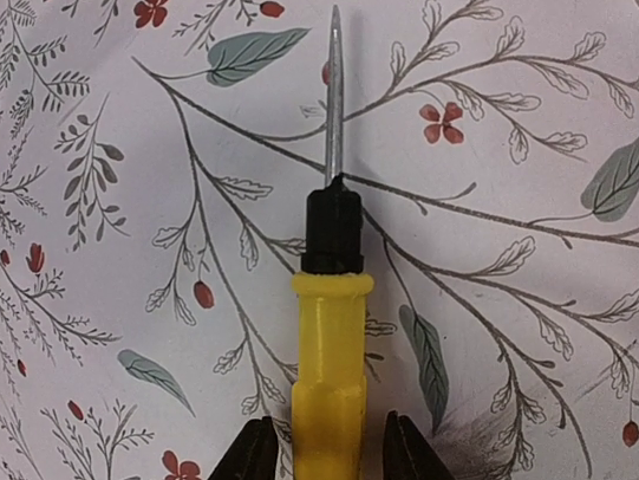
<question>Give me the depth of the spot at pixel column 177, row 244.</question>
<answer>Seen from the camera, the spot at pixel column 177, row 244 lies at a depth of 0.113 m.</answer>
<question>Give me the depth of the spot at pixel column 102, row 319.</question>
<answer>Seen from the camera, the spot at pixel column 102, row 319 lies at a depth of 0.120 m.</answer>
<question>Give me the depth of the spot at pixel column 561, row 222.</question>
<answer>Seen from the camera, the spot at pixel column 561, row 222 lies at a depth of 0.088 m.</answer>
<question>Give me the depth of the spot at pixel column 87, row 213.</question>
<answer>Seen from the camera, the spot at pixel column 87, row 213 lies at a depth of 0.123 m.</answer>
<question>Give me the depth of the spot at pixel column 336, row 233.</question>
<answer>Seen from the camera, the spot at pixel column 336, row 233 lies at a depth of 0.087 m.</answer>
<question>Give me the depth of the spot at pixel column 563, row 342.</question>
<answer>Seen from the camera, the spot at pixel column 563, row 342 lies at a depth of 0.087 m.</answer>
